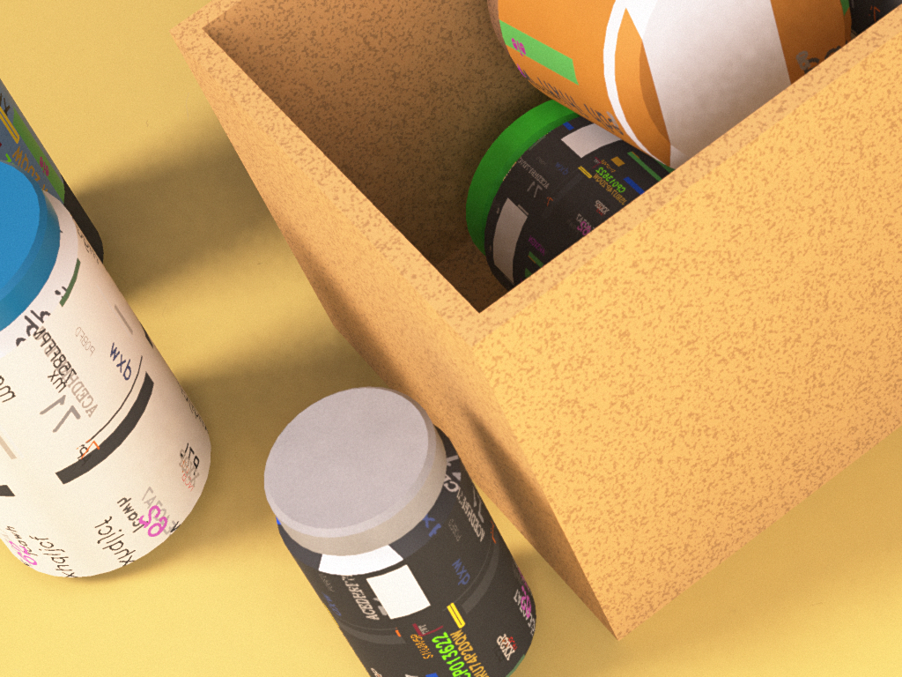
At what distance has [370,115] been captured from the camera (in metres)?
0.999

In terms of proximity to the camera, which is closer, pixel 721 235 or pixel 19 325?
pixel 721 235

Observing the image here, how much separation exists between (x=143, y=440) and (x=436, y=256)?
5.79 inches

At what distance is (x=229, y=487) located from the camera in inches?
40.54

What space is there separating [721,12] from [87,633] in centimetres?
33.7

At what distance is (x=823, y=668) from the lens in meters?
0.901

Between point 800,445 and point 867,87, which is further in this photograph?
point 800,445

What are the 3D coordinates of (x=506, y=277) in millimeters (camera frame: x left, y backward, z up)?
(-20, -984, 22)

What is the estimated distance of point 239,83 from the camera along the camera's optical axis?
910 mm

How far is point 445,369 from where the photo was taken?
0.881 m

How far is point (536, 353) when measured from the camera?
0.824 metres

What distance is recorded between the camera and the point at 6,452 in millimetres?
956

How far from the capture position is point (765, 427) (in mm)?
909

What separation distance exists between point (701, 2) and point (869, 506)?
0.189m

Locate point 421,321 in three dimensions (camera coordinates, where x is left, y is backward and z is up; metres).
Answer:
(0.009, -0.859, 0.005)

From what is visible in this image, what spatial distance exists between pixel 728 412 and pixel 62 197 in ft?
1.087
